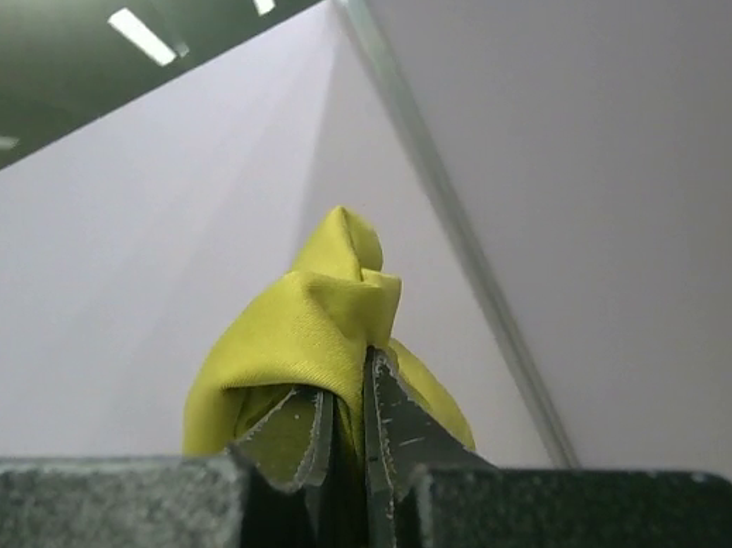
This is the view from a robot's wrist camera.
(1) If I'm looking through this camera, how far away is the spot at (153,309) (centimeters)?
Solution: It's 87.9 cm away.
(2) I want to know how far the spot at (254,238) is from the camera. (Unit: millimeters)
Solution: 877 mm or so.
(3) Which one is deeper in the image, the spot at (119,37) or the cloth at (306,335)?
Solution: The spot at (119,37), I'd say.
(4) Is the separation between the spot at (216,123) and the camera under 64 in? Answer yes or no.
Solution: Yes.
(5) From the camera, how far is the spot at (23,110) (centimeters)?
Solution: Estimated at 246.3 cm.
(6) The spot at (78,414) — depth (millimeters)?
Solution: Depth: 884 mm.
